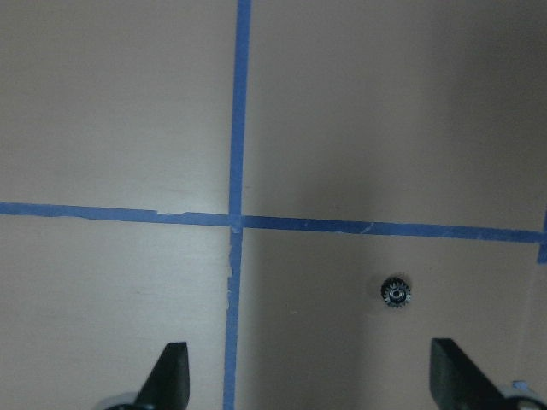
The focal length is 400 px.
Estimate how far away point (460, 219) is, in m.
0.305
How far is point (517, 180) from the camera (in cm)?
29.8
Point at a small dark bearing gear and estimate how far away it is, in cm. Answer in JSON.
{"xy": [396, 290], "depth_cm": 31.2}
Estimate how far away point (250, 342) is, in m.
0.330
